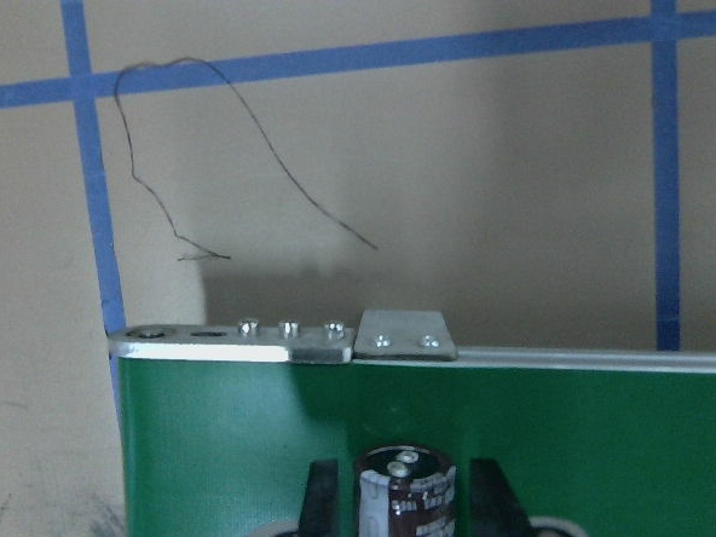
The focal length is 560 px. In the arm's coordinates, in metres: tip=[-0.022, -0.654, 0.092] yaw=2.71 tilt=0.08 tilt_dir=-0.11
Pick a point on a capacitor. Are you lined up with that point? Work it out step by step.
Capacitor: at (406, 527)
Going straight down, the gripper lands at: (402, 493)
Error right in the picture: about 0.001 m
Error up in the picture: about -0.003 m
Picture right, in the arm's axes = (cos(yaw), sin(yaw)) = (cos(2.71), sin(2.71)) = (-0.908, 0.418)
Picture up, in the arm's axes = (-sin(yaw), cos(yaw)) = (-0.418, -0.908)
Move = error right * picture right + error up * picture up = 0.001 * (-0.908, 0.418) + (-0.003) * (-0.418, -0.908) = (0.000, 0.003) m
Goal = tip + move = (-0.022, -0.654) + (0.000, 0.003) = (-0.022, -0.651) m
Distance to move = sqrt(0.000^2 + 0.003^2) = 0.003 m
Lined up (within 0.02 m)? 0.003 < 0.02, so yes
